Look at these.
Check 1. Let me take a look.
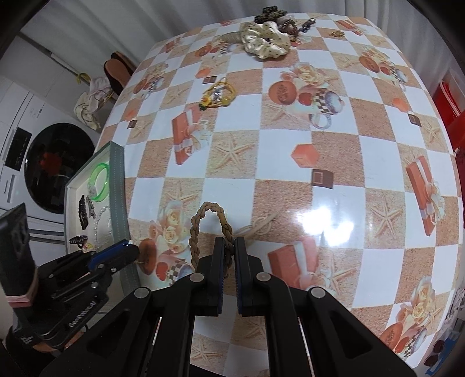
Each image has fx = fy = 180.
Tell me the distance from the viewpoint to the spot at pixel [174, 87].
29.4 cm
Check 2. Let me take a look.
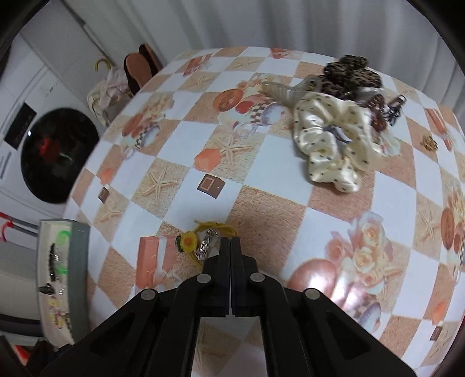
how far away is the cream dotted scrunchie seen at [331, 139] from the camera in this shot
12.4 cm
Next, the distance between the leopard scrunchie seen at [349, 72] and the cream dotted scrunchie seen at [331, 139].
12.4 cm
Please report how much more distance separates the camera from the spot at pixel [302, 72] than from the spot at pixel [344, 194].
7.7 cm
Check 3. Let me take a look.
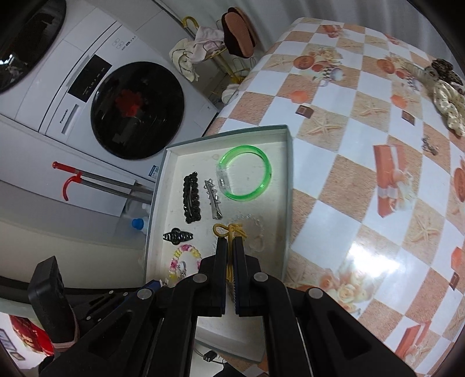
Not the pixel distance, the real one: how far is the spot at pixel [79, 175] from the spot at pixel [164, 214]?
46.5 cm
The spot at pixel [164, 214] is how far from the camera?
29.5 cm
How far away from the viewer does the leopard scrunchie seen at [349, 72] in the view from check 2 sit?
14.0 cm
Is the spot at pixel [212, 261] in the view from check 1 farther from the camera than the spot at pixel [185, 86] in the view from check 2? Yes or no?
no
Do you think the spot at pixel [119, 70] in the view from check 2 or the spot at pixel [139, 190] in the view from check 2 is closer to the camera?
the spot at pixel [139, 190] in the view from check 2
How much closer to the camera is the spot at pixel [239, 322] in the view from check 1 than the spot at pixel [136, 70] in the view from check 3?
41.5 cm
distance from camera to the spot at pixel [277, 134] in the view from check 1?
20.2 cm
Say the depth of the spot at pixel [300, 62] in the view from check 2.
23.1 cm
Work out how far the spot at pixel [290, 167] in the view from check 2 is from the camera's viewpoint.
16.6 cm
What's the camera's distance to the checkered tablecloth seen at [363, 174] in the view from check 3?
17.0 cm
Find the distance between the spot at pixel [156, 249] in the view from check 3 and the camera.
27.5 cm
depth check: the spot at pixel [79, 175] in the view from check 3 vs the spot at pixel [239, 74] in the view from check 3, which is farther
the spot at pixel [239, 74] in the view from check 3
